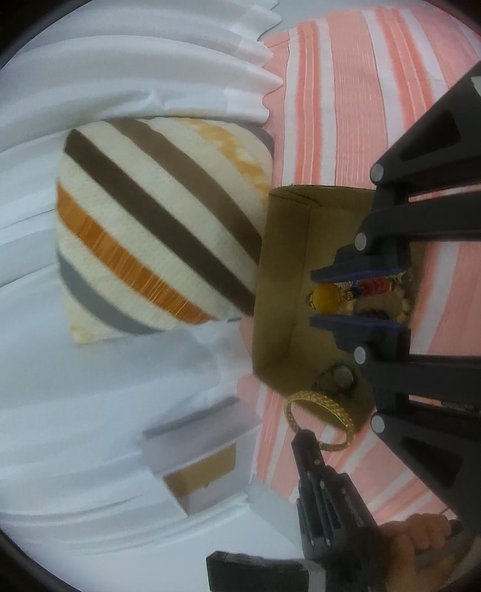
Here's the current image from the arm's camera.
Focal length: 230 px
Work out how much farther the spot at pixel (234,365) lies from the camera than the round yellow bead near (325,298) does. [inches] 14.9
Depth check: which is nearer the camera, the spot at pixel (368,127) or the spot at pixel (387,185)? spot at pixel (387,185)
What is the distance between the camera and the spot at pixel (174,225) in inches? 11.8
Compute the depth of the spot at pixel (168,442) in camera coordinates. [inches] 16.9
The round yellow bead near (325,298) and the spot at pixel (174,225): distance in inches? 10.5
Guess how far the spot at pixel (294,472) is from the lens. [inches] 18.4
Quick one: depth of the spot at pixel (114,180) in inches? 9.7
